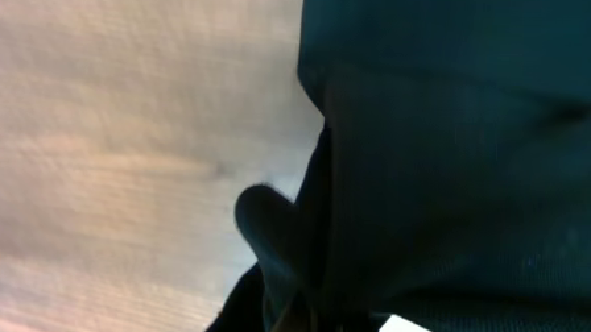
Please verify whether the lens is less than 10 centimeters from pixel [184, 128]. Reply YES or NO.
Answer: NO
How far is it from pixel [184, 128] over to pixel [187, 4]?
Answer: 9 centimeters
What is the depth value of pixel [187, 4]?
Answer: 29 centimeters
